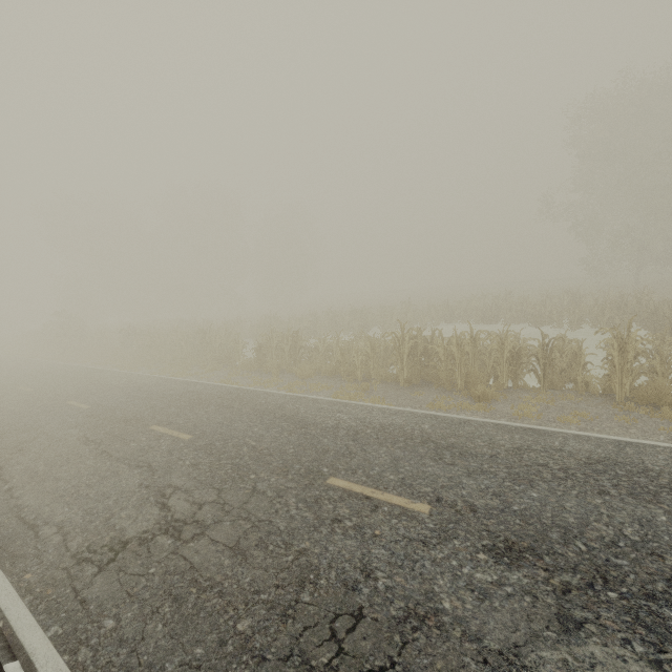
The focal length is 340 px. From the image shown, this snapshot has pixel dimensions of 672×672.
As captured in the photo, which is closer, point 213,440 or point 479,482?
point 479,482

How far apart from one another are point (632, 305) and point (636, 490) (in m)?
17.0

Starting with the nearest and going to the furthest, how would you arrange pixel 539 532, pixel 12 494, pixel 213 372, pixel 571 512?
pixel 539 532 → pixel 571 512 → pixel 12 494 → pixel 213 372

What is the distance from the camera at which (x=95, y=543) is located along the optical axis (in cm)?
494

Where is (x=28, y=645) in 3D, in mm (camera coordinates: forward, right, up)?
(3596, -3287, -3309)

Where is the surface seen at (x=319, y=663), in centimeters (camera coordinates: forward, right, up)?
(307, -15, -299)

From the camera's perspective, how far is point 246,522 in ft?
16.3

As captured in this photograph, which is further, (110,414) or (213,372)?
(213,372)

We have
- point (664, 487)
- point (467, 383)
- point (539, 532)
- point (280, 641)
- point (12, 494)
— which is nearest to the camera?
point (280, 641)

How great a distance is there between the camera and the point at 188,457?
7.14m

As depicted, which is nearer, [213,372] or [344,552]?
[344,552]

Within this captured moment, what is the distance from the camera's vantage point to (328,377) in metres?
13.0

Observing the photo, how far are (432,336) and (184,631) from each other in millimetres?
10045

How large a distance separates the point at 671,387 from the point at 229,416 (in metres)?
10.8

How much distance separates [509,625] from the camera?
10.4 feet

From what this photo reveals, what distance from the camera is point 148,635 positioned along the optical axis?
3516 mm

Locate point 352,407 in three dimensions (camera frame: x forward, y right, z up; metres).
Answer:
(9.19, 0.45, -1.97)

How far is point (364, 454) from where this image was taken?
6.54m

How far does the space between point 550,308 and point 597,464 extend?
54.1 feet

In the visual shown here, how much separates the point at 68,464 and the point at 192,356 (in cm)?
1169
